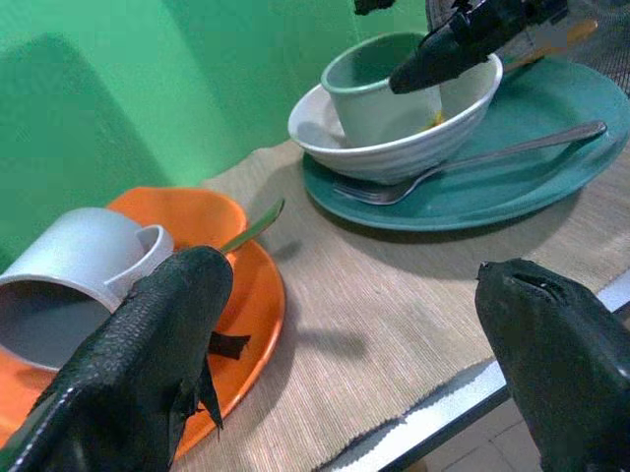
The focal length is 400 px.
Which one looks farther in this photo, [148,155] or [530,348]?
[148,155]

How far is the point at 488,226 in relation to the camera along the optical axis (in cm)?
24.9

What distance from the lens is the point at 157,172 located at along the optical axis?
15.35 inches

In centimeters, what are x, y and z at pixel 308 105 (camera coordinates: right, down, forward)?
(-0.8, -10.7, 32.9)

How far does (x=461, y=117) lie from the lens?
231 millimetres

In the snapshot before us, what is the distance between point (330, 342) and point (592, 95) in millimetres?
240

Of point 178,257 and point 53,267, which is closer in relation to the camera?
point 178,257

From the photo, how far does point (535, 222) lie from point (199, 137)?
300 millimetres

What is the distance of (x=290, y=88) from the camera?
0.396 metres

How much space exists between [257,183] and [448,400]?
26.1cm

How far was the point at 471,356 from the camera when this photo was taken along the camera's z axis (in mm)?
196

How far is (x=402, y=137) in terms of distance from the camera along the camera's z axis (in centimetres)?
26.9

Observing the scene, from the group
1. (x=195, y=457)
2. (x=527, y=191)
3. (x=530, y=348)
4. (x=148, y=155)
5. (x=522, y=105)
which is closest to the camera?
(x=530, y=348)

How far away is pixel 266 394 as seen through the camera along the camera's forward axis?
0.219 metres

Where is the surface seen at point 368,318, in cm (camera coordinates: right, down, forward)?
(2.9, 4.8, 23.2)

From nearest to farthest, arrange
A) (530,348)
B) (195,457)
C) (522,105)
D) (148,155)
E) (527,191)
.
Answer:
(530,348)
(195,457)
(527,191)
(522,105)
(148,155)

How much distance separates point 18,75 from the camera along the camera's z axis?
1.015 feet

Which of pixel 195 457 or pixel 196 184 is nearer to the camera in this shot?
pixel 195 457

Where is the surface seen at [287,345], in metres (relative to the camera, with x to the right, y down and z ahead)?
(-0.018, 0.065, 0.238)

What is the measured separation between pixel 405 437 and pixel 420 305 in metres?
0.071

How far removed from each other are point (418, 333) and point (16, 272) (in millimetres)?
210

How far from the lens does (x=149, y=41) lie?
1.081 feet

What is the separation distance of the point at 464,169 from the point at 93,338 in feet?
0.894
